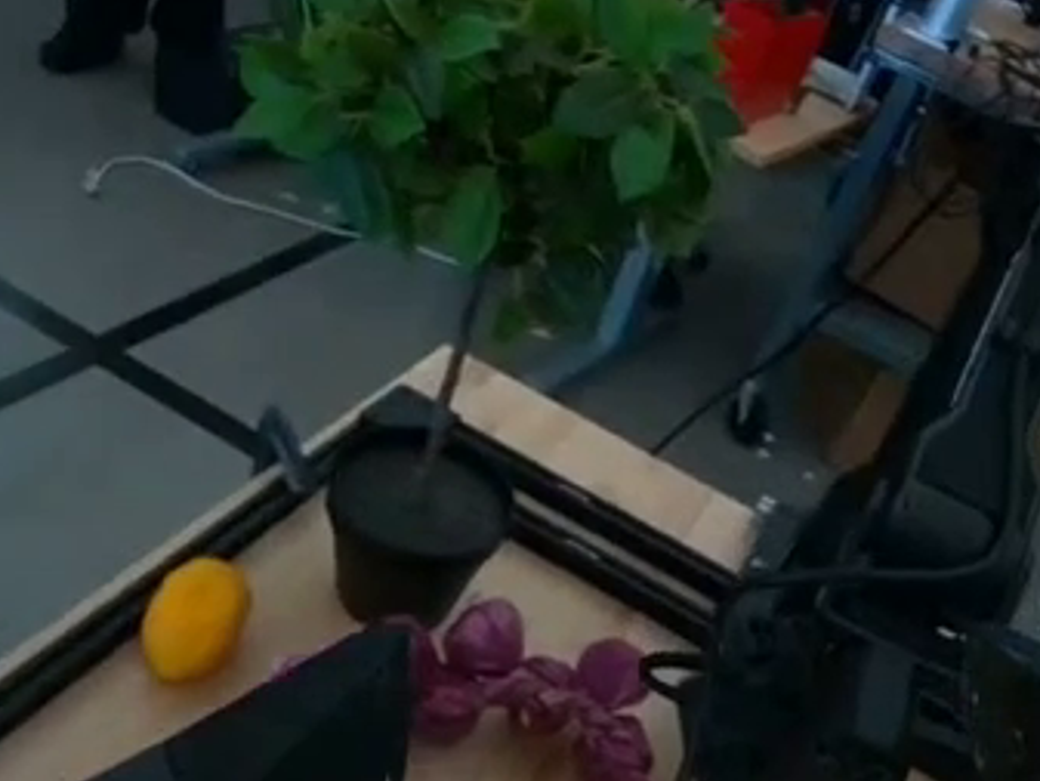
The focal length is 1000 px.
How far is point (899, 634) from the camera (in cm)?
44.7
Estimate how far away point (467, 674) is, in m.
0.598
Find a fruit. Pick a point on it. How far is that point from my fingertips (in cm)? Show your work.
Where the fingertips would meet: at (706, 681), depth ≈ 11.0 cm
Fruit: at (199, 606), depth ≈ 58.0 cm
Forward = object depth − fingertip depth = 58.0 − 11.0 = 47.0 cm
Right of the fingertips ≈ -25.2 cm
Down from the fingertips ≈ 3.9 cm
Total distance = √(forward² + right² + down²) = √(47.0² + (-25.2)² + 3.9²) = 53.5 cm
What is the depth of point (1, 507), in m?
1.687
